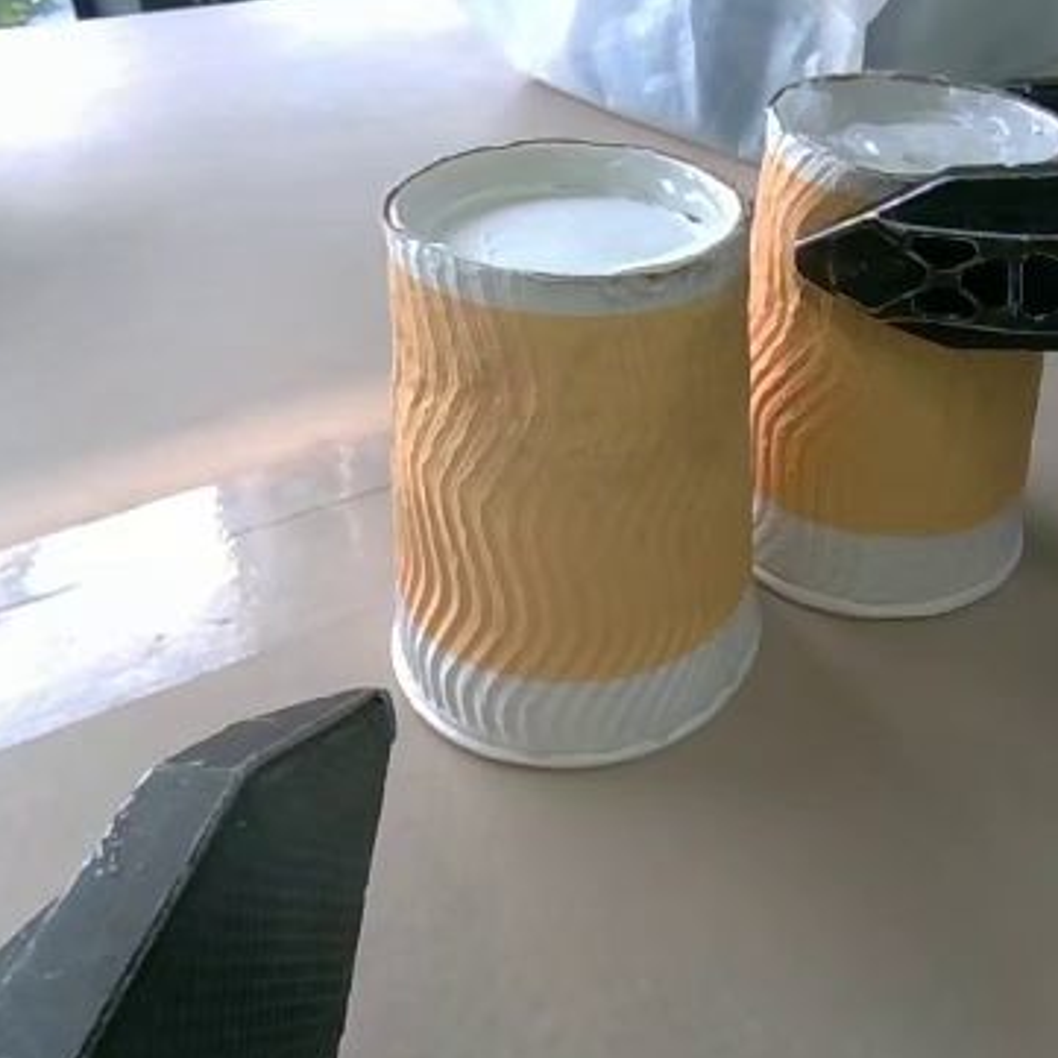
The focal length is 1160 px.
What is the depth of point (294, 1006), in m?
0.08
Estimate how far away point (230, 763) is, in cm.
7.6
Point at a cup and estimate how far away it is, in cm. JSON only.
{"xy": [570, 356], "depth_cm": 16.9}
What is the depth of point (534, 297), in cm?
16.4
